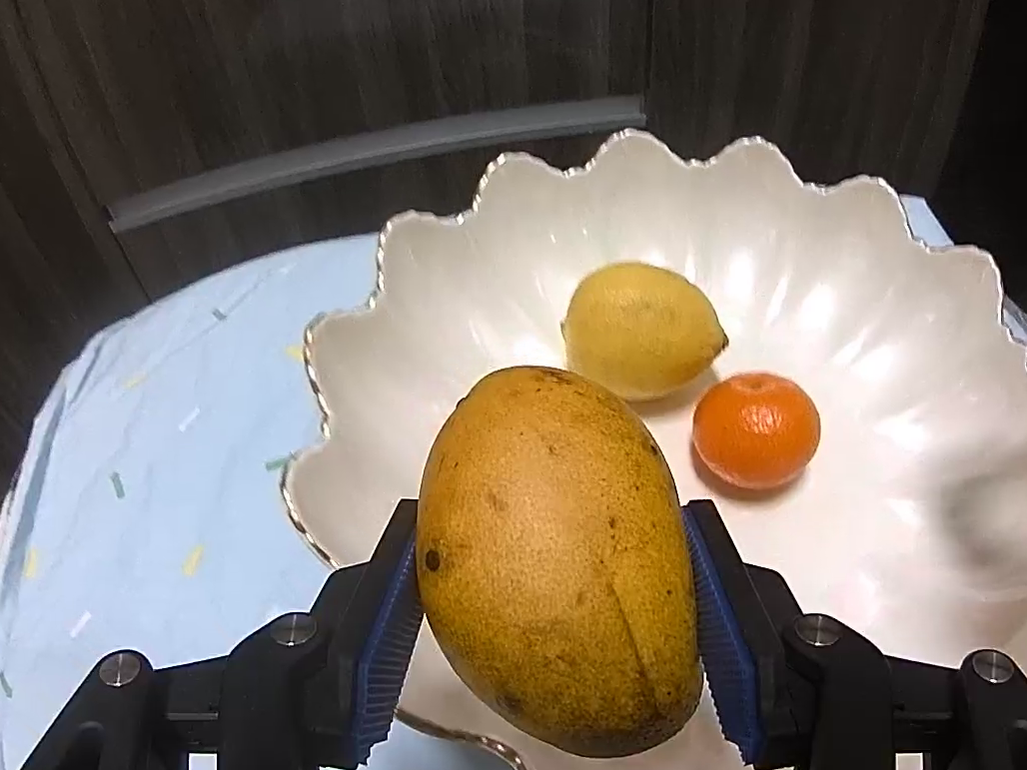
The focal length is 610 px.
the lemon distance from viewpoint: 22 centimeters
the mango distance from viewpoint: 9 centimeters
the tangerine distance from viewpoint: 20 centimeters
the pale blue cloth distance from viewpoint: 27 centimeters
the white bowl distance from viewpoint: 24 centimeters
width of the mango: 5 centimeters
